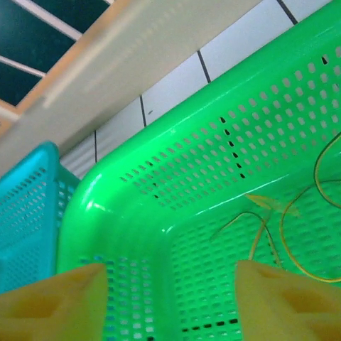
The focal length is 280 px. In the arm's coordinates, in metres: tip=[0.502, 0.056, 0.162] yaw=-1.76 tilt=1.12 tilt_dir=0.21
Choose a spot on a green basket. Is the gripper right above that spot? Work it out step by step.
Green basket: at (151, 214)
Spot straight below the gripper: (300, 302)
Gap right in the image ≈ -0.106 m
Gap up in the image ≈ 0.081 m
Image right, in the arm's axes = (cos(yaw), sin(yaw)) = (cos(-1.76), sin(-1.76)) = (-0.188, -0.982)
Image up, in the arm's axes = (-sin(yaw), cos(yaw)) = (0.982, -0.188)
Move = gap right × image right + gap up × image up = -0.106 × (-0.188, -0.982) + 0.081 × (0.982, -0.188) = (0.099, 0.089) m
Target = tip + move = (0.502, 0.056) + (0.099, 0.089) = (0.601, 0.145) m
Distance to move = √(0.099² + 0.089²) = 0.133 m
Lined up (within 0.02 m)? 0.133 ≥ 0.02, so no
